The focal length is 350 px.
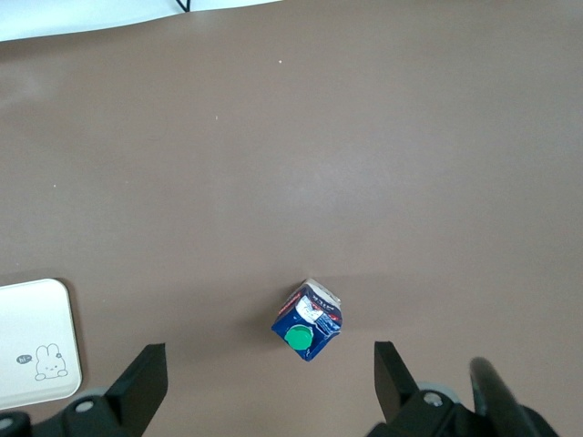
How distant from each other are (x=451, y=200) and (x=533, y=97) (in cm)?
24.4

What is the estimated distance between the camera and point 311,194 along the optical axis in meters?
0.647

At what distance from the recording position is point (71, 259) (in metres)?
0.648

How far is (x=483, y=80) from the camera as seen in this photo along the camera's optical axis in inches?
25.41

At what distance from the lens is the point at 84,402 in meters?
0.104

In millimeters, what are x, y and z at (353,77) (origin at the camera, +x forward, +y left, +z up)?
(647, -111, 262)

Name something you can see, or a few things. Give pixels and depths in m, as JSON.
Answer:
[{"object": "milk", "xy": [307, 332], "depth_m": 0.449}]

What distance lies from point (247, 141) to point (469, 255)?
0.459m

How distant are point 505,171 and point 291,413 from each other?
59.5cm

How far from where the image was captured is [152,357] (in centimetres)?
14.3

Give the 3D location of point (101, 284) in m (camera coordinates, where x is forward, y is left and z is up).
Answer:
(0.647, 0.355, -0.120)

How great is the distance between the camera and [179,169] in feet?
2.128

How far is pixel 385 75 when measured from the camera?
646 millimetres

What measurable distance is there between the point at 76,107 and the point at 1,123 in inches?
5.59

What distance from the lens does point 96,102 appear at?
0.650m
